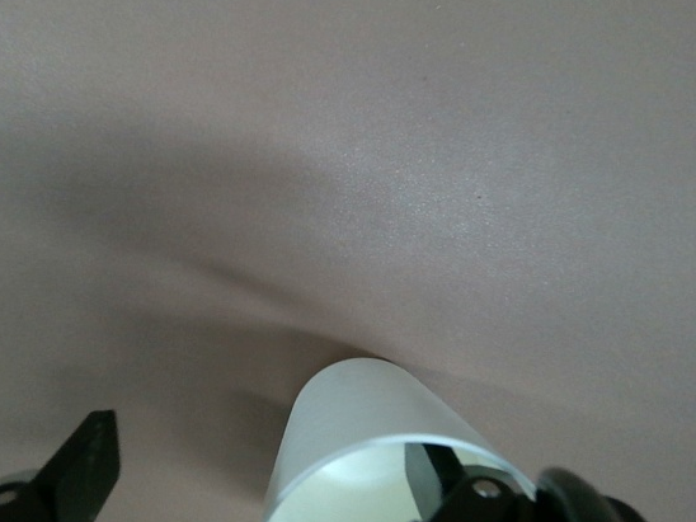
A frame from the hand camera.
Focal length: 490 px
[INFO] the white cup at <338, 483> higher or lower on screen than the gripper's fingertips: lower
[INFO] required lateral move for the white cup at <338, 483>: right
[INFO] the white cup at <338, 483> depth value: 7.6 in
